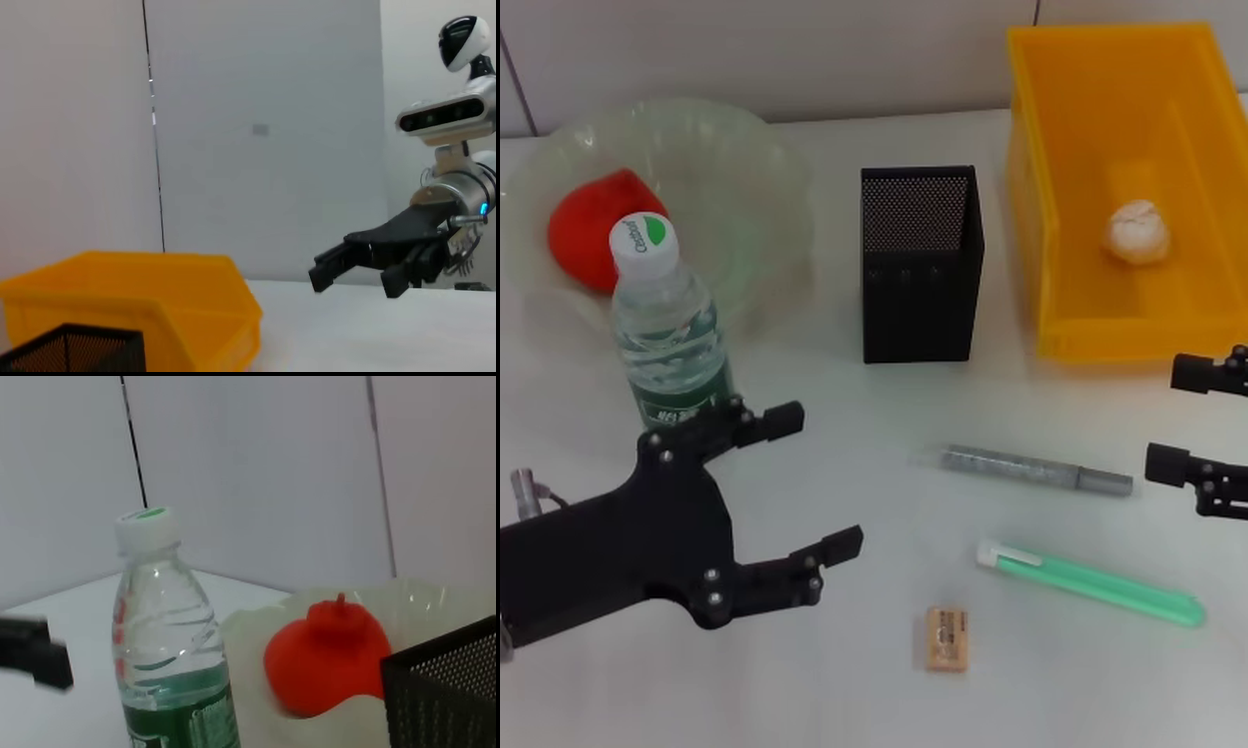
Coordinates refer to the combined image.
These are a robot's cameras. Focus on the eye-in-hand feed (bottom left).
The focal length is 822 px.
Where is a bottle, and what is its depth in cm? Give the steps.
Position in the image: (176, 695)
Endpoints: (118, 683), (227, 664)
Size in the image = √((227 - 118)² + (683 - 664)²) = 111 px
Physical size ≈ 5.8 cm
Distance = focal length × physical size / size in the image = 822 × 5.8 / 111 = 43.0 cm
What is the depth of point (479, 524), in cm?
62.5
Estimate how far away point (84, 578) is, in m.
1.016
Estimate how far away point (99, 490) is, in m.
1.014
